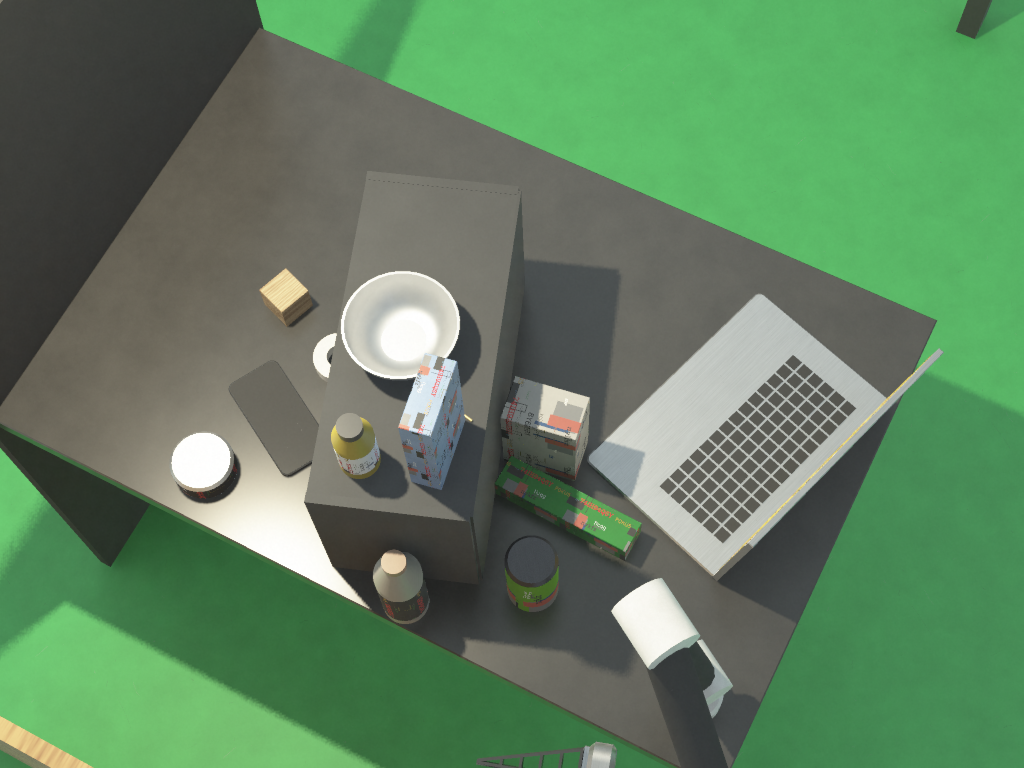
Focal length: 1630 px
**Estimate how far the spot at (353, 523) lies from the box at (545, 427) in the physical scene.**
0.27 meters

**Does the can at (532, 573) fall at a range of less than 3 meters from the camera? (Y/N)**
Y

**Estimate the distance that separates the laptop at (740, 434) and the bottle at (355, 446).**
0.59 meters

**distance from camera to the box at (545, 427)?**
2.02 meters

